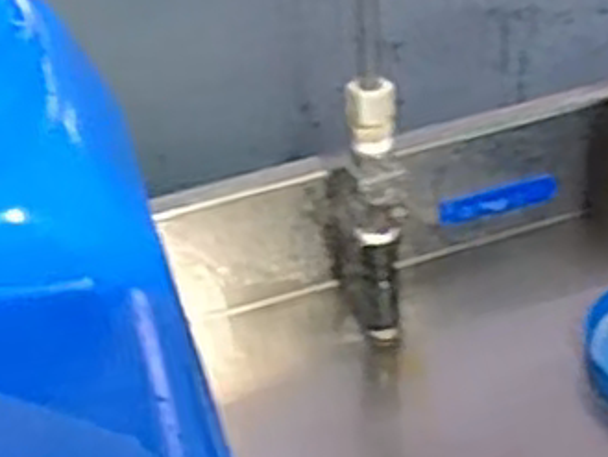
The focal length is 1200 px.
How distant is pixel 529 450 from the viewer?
860 millimetres

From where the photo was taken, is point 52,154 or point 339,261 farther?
point 339,261

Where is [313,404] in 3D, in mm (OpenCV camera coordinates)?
(7, 136, 919)

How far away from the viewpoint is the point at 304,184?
85.0cm

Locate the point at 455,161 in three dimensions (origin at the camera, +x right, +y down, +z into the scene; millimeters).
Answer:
(111, -48, 875)

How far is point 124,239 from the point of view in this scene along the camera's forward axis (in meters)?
0.39

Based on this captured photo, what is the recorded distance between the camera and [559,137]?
898 mm

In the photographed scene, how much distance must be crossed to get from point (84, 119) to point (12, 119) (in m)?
0.03

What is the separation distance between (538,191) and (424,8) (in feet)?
0.70

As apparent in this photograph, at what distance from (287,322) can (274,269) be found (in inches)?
1.81

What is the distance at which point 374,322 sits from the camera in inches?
33.36

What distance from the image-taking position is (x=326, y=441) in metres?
0.92

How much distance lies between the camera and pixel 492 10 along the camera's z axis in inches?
37.30

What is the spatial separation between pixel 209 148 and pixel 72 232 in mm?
580

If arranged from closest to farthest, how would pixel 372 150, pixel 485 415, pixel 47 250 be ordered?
pixel 47 250 < pixel 372 150 < pixel 485 415

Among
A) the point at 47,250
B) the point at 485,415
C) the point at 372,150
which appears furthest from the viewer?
the point at 485,415

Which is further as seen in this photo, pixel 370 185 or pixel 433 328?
pixel 433 328

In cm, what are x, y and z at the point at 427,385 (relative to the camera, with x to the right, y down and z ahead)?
(9.5, 12.0, 90.5)

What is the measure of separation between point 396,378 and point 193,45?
11.45 inches

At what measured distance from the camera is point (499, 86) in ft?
3.21

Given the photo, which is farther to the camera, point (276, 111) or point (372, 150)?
point (276, 111)

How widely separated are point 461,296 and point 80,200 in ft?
1.87

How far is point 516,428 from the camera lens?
86.6 cm
